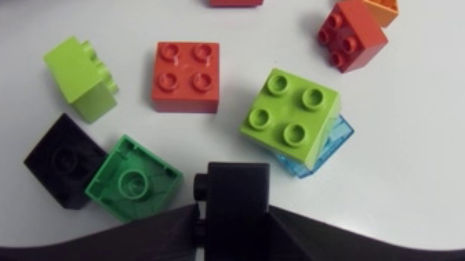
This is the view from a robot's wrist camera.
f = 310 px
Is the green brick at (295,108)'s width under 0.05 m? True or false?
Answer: true
